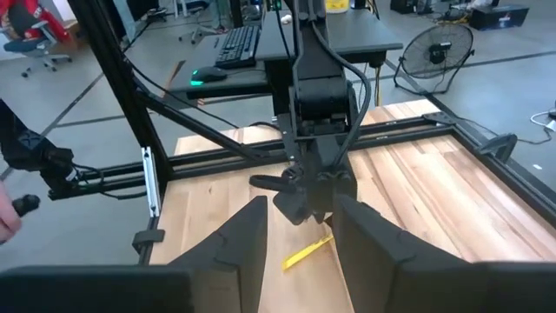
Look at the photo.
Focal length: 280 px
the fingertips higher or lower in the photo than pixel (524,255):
higher
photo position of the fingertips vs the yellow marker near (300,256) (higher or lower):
higher
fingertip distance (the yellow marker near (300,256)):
412 mm
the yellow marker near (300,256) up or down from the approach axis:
down
